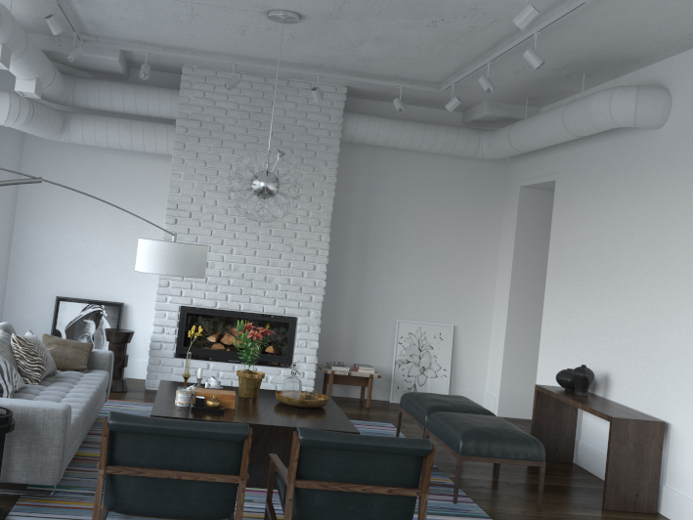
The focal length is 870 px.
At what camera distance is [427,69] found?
766 centimetres

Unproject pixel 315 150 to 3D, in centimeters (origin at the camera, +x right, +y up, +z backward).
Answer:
(-32, 111, -870)

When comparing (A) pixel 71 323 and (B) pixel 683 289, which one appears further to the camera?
(A) pixel 71 323

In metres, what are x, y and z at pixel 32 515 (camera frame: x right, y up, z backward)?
(-1.60, -1.30, -4.42)

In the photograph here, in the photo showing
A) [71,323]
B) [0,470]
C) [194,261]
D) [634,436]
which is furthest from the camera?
[71,323]

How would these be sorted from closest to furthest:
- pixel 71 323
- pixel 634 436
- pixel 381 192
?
pixel 634 436
pixel 71 323
pixel 381 192

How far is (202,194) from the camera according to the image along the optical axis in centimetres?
851

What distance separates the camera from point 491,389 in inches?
374

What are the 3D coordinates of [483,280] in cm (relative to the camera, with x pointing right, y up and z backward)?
(151, -22, -963)

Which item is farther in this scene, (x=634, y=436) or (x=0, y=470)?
(x=634, y=436)

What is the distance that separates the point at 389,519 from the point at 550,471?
316 centimetres

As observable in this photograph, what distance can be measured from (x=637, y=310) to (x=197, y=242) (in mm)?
4167

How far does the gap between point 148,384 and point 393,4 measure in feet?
15.0

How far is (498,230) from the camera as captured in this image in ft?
31.7

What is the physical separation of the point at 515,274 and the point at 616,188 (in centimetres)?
233

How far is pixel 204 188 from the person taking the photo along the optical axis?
8520mm

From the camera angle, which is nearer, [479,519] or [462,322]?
[479,519]

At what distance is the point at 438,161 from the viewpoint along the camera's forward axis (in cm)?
953

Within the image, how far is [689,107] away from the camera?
612cm

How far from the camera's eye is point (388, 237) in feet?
31.0

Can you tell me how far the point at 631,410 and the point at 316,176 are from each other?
12.6 ft

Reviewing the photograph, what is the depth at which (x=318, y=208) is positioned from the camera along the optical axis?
8714 mm

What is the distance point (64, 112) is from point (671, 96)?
556 cm
